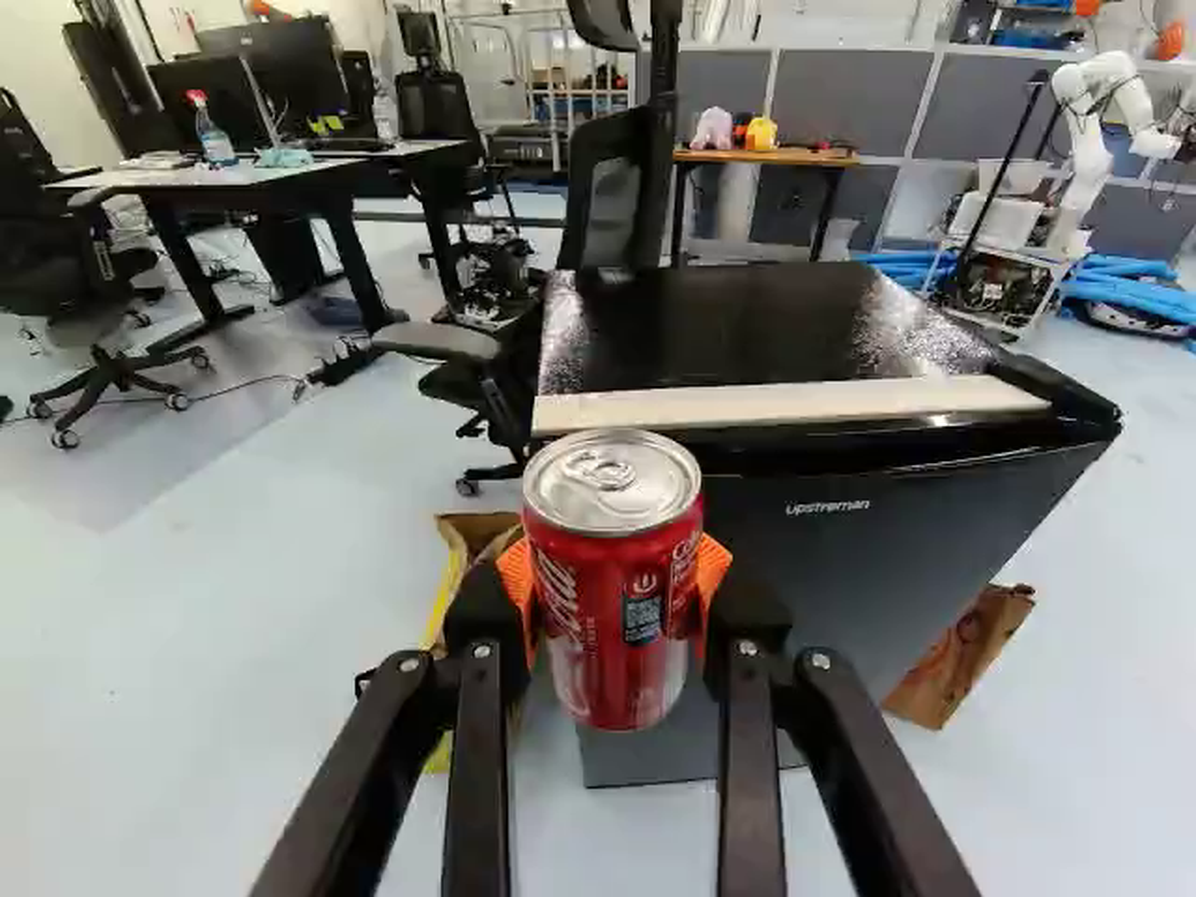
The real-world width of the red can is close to 1.9 inches.
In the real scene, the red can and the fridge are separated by 15.1 inches, point to point.
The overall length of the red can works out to 4.6 inches.
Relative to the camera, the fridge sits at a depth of 18.1 inches.
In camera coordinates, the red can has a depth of 5.9 inches.
